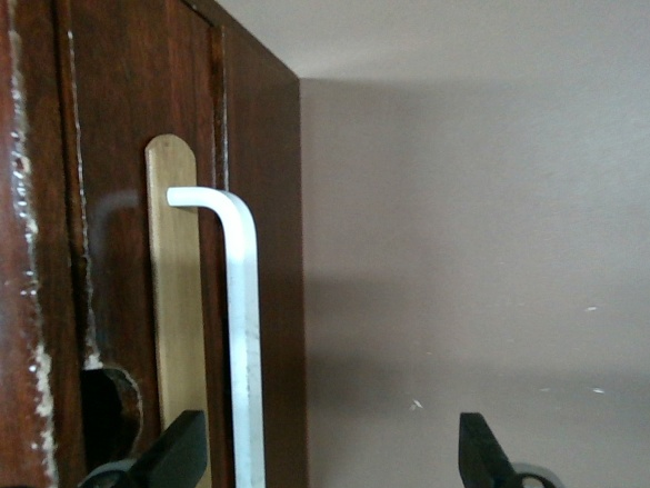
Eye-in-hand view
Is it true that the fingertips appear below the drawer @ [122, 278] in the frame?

Yes

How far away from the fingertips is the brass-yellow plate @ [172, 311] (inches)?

Approx. 3 inches

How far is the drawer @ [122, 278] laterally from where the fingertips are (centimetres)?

7 centimetres left

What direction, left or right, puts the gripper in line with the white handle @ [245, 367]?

Left

